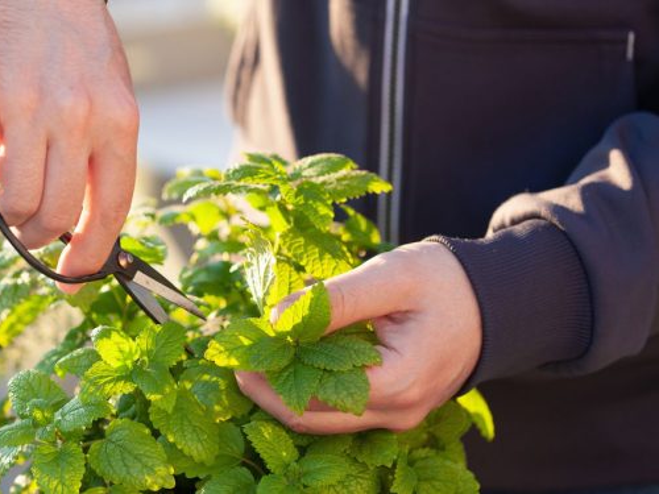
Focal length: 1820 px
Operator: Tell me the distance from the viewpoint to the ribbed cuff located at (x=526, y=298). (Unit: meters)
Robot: Approximately 0.873 m.
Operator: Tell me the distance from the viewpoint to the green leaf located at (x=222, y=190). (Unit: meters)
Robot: Approximately 0.872 m.
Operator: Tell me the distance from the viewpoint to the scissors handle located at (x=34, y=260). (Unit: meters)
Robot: Approximately 0.855 m.
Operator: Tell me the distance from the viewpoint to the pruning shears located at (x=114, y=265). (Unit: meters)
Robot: Approximately 0.875 m.
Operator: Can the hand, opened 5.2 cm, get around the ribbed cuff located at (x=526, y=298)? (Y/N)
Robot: N.
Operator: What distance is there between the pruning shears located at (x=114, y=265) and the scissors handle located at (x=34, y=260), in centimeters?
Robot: Looks like 4.2 cm.
